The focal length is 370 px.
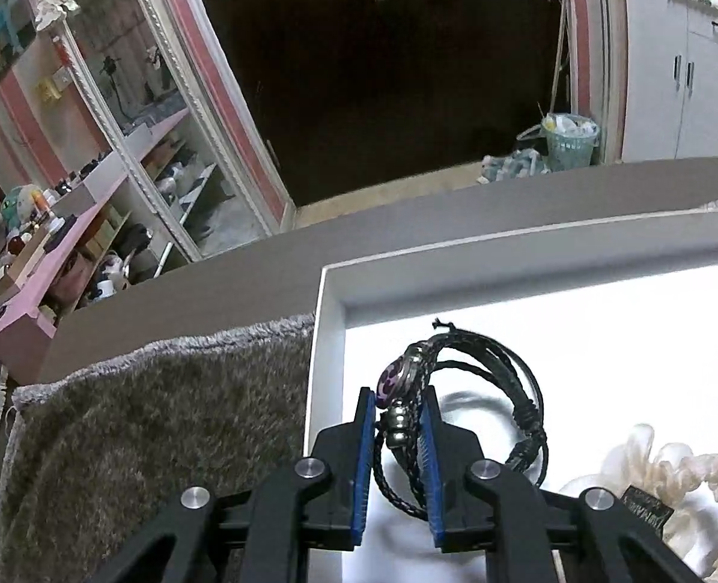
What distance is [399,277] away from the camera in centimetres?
18.5

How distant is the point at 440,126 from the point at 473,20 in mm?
530

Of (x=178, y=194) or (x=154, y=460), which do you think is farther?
(x=178, y=194)

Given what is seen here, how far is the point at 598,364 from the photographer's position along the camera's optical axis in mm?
142

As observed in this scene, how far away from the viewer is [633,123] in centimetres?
108.7

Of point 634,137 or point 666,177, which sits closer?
point 666,177

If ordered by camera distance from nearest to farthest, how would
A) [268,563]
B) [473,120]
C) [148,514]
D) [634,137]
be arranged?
[268,563] → [148,514] → [634,137] → [473,120]

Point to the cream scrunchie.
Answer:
(696,500)

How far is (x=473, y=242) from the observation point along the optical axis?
0.170 m

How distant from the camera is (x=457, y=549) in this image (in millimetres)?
59

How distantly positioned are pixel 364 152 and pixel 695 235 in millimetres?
1611

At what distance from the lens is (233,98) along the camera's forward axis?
1.308 meters

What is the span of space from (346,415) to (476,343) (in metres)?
0.070

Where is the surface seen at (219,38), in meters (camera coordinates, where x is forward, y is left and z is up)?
(1.181, 0.597, 1.034)

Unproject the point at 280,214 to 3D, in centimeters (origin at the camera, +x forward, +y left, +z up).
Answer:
(165.3, 36.0, 35.1)

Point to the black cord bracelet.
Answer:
(492, 400)

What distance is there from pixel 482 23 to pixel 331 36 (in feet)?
2.021

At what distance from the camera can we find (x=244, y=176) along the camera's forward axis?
4.482ft

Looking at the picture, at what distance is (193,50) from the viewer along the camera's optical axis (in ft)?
3.369
